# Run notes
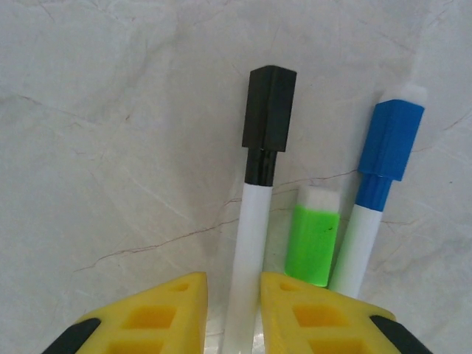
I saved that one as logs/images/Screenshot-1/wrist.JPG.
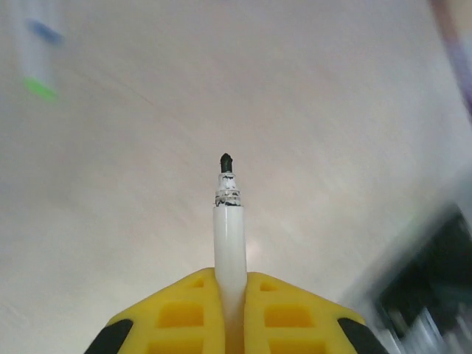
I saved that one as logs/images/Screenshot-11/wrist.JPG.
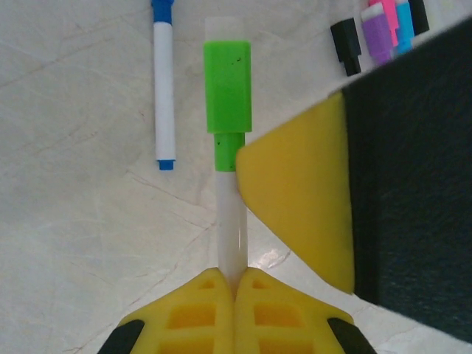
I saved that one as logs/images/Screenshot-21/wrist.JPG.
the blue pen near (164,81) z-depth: 144 millimeters
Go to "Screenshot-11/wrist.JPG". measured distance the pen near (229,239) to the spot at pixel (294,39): 279 millimeters
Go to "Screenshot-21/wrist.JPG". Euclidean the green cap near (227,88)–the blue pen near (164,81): 78 millimeters
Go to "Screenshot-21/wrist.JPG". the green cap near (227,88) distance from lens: 77 millimeters
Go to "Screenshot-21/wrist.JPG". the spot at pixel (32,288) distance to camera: 135 millimeters
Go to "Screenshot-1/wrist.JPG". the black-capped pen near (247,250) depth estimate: 88 millimeters
